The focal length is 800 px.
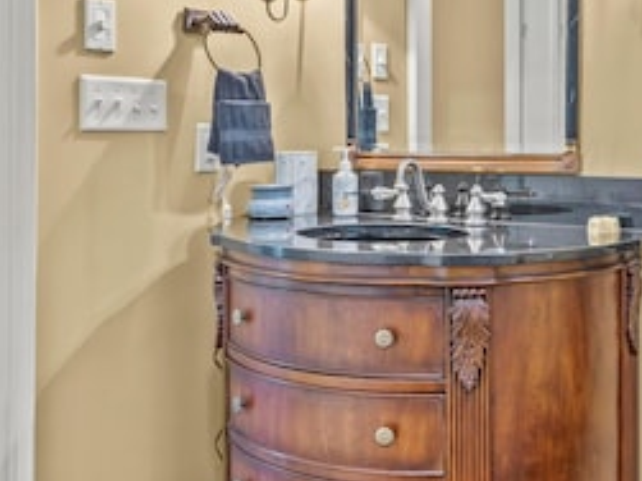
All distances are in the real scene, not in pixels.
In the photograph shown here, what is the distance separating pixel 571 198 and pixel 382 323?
1.94 ft

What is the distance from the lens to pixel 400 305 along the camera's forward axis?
150 centimetres

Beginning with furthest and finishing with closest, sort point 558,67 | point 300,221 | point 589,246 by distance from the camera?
point 300,221 → point 558,67 → point 589,246

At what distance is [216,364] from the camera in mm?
2247

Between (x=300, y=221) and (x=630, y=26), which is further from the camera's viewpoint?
(x=300, y=221)

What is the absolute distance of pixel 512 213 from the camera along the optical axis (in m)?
1.90

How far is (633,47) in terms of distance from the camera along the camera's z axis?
166 centimetres

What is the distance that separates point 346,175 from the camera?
217 cm

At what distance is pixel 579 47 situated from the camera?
5.70ft

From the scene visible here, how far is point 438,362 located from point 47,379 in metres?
0.92

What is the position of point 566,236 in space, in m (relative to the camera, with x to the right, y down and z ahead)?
(0.52, 0.00, 1.64)

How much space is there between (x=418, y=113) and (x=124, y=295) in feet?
2.76

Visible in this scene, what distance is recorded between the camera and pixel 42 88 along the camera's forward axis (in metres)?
1.87

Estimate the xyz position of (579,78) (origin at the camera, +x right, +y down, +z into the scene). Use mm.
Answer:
(593, -375, 1750)

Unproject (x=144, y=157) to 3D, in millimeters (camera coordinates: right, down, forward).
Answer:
(-410, -210, 2089)

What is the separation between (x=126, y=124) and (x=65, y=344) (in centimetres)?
51

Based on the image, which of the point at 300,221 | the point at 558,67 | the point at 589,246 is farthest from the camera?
the point at 300,221

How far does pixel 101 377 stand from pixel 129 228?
1.13 feet

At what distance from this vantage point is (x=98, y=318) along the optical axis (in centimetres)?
204

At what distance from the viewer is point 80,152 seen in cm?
196

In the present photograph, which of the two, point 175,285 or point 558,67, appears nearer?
point 558,67

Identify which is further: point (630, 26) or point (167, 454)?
point (167, 454)

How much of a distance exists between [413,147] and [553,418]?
87 cm
